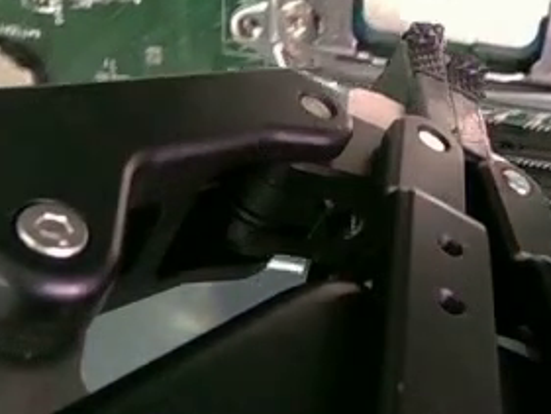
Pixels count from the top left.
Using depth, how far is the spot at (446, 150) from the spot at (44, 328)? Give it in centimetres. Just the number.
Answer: 7
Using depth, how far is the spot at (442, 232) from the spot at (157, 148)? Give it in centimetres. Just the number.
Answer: 3
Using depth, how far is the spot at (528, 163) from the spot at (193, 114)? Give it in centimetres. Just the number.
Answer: 11
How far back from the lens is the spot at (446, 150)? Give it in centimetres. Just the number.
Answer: 12
